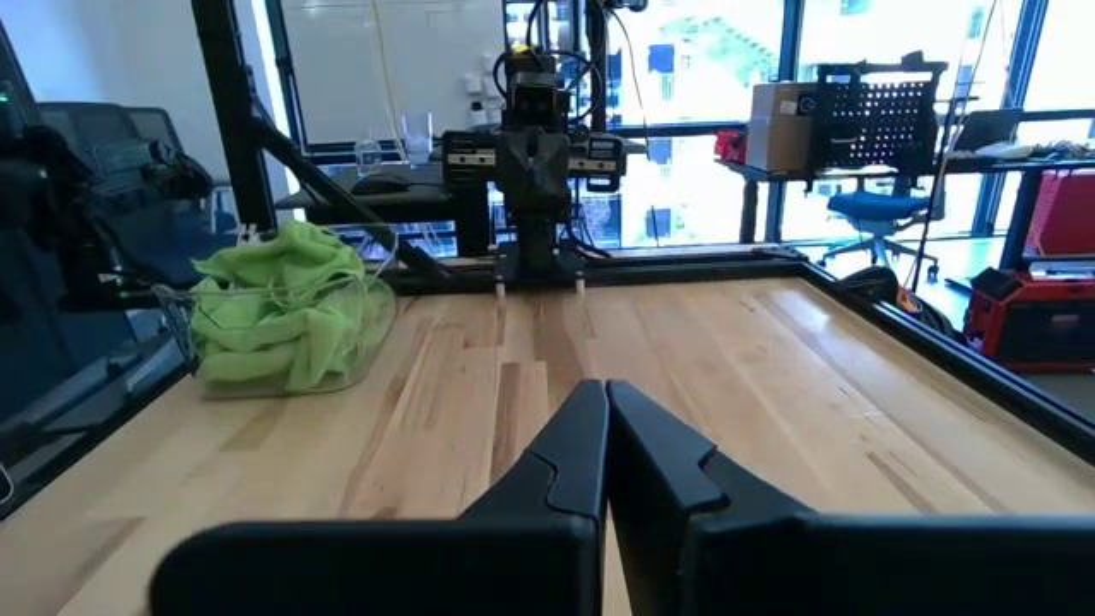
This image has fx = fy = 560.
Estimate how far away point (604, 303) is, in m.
0.701
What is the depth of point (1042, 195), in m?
3.035
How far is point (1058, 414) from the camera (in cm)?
40.7
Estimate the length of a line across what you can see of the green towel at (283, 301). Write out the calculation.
Real span ≈ 14.3 cm
Edge pixels: (283, 228), (283, 377)
Span in the image = 377 − 228 = 149 px
